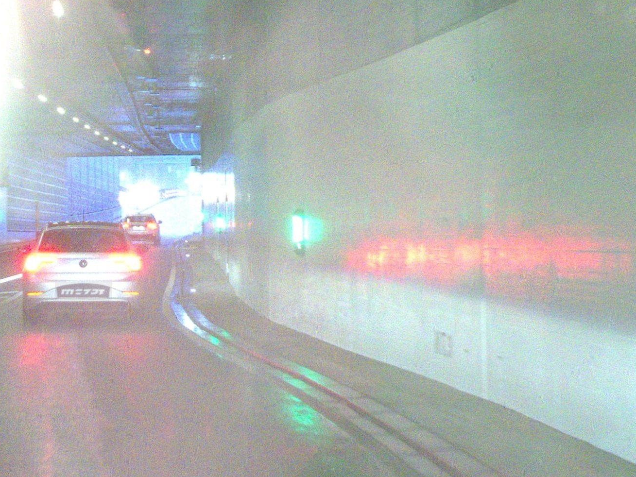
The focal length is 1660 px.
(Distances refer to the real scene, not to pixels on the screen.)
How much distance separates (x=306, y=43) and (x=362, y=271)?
4093 mm

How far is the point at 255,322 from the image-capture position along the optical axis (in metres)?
23.6

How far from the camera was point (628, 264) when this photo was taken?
10.0 m

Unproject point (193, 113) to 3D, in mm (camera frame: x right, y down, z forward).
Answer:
(-4499, -4451, 59817)

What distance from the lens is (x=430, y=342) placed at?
1530 centimetres

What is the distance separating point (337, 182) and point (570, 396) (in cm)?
824

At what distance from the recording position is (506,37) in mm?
12670

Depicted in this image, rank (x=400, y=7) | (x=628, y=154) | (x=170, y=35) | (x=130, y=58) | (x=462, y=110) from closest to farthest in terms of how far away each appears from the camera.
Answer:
(x=628, y=154) → (x=462, y=110) → (x=400, y=7) → (x=170, y=35) → (x=130, y=58)

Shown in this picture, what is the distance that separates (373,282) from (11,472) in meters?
7.95

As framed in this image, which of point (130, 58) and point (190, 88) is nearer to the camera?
point (130, 58)

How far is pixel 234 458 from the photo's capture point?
10.7 meters

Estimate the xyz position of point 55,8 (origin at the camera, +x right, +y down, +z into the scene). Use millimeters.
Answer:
(-4382, -3801, 27632)

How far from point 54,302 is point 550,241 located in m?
11.5

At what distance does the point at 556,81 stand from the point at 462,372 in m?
3.55

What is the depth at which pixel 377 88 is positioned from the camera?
1715cm

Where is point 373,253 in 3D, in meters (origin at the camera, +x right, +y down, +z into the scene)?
(0.58, 0.16, 17.51)

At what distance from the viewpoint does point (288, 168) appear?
22542mm

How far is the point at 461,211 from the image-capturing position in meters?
14.2

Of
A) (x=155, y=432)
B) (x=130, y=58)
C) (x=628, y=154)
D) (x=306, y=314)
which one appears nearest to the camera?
(x=628, y=154)

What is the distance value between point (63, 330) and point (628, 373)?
13.0 meters

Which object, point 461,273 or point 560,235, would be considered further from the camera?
point 461,273

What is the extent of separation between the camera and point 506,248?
41.9 feet
